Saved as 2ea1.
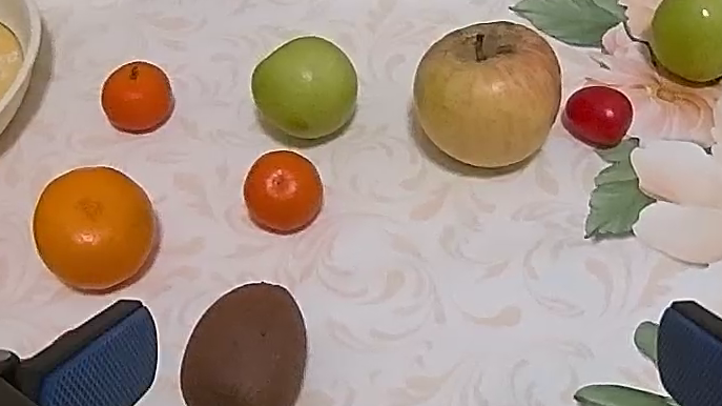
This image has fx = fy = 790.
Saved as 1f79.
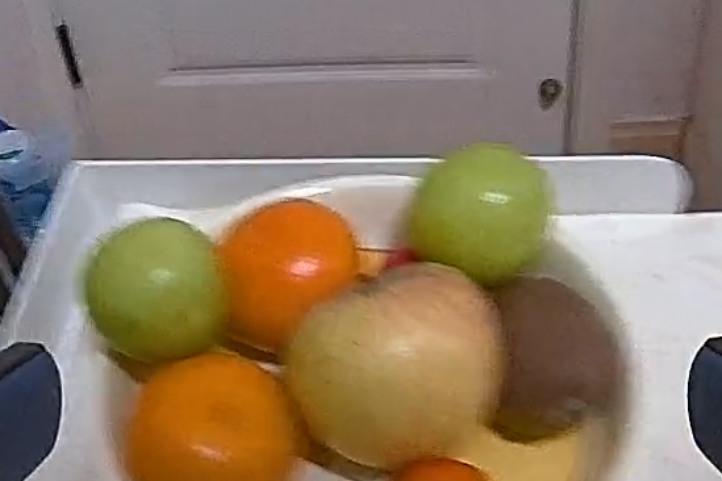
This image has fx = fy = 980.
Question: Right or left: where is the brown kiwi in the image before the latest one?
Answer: Left.

